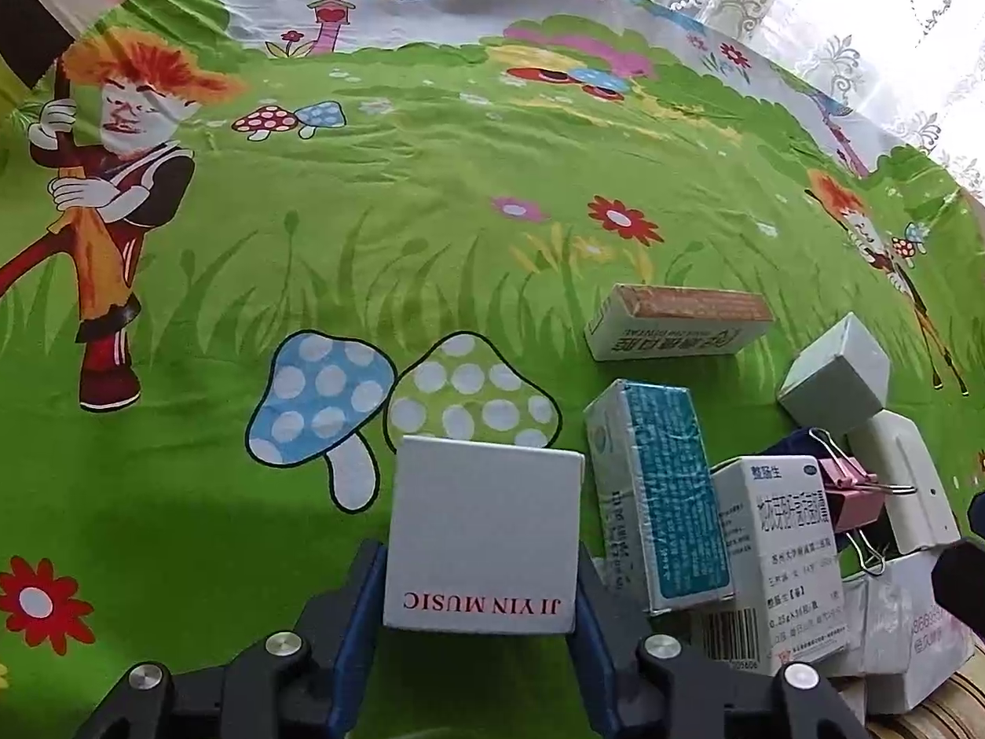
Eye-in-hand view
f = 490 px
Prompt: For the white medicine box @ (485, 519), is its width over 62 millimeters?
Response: no

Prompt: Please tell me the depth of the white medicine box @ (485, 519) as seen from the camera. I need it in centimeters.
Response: 9.8

